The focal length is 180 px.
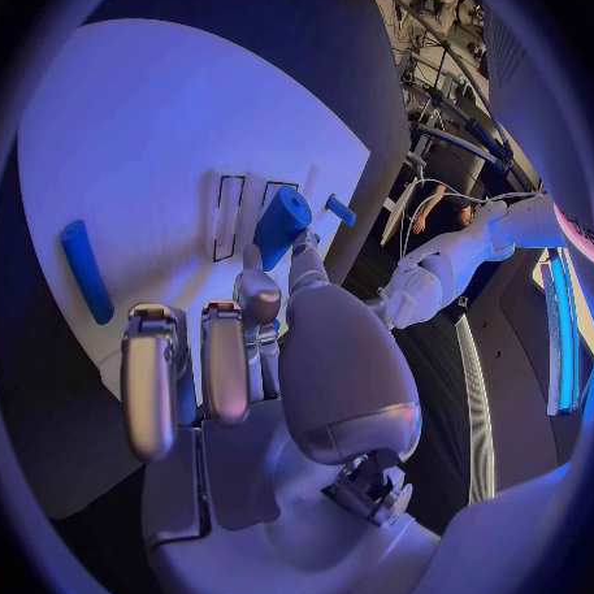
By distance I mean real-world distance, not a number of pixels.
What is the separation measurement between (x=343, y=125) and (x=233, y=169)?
14.8 cm

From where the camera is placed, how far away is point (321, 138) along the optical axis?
153mm

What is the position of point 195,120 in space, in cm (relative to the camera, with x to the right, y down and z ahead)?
(-5.5, -7.8, 6.8)

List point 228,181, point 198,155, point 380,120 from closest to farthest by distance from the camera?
point 198,155
point 228,181
point 380,120

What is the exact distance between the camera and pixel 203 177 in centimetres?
9.1

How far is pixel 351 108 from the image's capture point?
0.521ft

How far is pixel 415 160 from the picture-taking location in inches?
35.87

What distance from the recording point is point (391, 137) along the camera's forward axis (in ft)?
0.98

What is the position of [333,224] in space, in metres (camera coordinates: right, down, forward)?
(0.065, -0.103, 0.298)

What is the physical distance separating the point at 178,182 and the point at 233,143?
41 millimetres

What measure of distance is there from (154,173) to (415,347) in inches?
73.88

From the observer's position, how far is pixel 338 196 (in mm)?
251

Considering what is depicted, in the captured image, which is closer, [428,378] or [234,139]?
[234,139]

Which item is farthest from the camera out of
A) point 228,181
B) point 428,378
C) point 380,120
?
point 428,378

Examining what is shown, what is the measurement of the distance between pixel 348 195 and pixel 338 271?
1.009 ft

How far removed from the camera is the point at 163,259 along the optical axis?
0.10 metres

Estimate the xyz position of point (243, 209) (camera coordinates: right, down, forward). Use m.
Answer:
(-0.043, -0.057, 0.134)

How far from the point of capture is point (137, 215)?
69mm

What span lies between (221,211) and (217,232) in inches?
0.56

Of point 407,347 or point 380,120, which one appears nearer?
point 380,120

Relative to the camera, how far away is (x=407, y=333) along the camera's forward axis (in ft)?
4.95

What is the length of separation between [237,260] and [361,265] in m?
1.79
